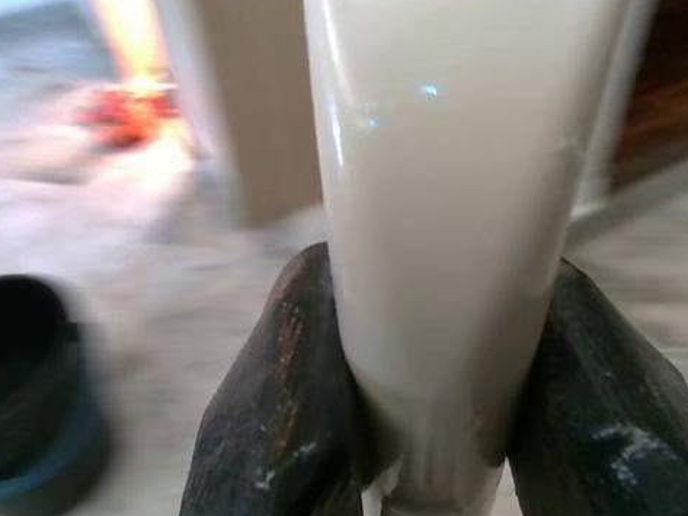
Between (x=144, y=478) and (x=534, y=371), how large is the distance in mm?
976

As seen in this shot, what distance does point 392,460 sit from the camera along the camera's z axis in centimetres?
6.8

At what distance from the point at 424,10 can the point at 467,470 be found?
0.057m

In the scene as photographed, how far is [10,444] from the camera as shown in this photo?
786mm

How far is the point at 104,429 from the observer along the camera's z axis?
88.6 centimetres

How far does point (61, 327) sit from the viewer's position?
0.929 m

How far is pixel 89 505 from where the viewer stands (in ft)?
2.935

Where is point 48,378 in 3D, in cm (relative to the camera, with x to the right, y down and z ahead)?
(-39.7, 16.3, 79.5)

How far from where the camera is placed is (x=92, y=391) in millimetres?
839

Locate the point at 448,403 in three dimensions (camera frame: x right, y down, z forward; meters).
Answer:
(0.011, 0.015, 0.061)

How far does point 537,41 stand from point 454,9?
0.011 metres

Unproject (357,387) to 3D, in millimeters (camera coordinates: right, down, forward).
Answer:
(1, 14, 64)

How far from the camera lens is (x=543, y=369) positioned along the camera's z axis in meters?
0.062

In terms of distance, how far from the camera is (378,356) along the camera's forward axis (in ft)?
0.196

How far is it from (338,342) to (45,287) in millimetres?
945

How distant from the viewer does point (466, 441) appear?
0.214 ft
